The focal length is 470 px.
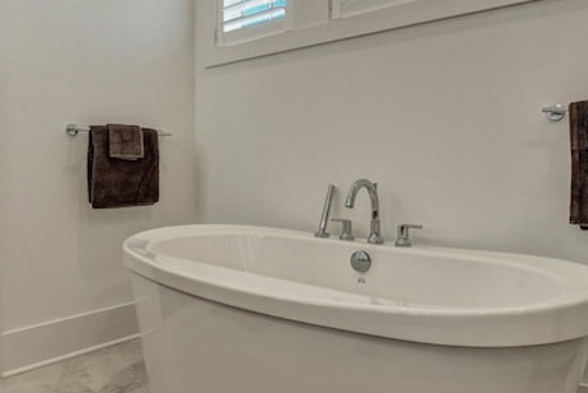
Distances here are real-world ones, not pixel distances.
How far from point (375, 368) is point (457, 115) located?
1042 mm

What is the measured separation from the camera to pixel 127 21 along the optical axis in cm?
231

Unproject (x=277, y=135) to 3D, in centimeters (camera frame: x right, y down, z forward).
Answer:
(-8, -31, 228)

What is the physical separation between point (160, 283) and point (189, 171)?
135cm

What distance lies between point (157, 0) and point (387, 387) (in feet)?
7.35

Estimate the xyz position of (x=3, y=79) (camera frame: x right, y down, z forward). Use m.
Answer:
(-1.22, -0.49, 1.89)

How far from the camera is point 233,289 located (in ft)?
3.90

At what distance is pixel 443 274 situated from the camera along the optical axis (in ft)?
5.29

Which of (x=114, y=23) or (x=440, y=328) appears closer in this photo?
(x=440, y=328)

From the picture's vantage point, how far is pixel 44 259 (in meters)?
2.08

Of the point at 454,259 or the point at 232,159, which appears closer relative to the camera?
the point at 454,259

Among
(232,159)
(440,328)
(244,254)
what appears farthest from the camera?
(232,159)

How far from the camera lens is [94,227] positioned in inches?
88.8

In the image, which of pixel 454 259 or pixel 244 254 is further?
pixel 244 254

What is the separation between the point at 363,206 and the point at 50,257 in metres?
1.41

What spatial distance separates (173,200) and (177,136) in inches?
14.1

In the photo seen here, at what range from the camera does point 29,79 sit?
6.46ft

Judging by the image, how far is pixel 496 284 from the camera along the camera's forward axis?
148cm

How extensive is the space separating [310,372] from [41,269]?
151 centimetres

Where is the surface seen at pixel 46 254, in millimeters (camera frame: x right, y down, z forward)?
(-1111, 255, 2088)

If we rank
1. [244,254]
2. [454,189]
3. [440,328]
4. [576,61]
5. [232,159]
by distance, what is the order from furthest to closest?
[232,159]
[244,254]
[454,189]
[576,61]
[440,328]

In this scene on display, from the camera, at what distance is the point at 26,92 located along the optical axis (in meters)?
1.96

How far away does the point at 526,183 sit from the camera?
1.59 m
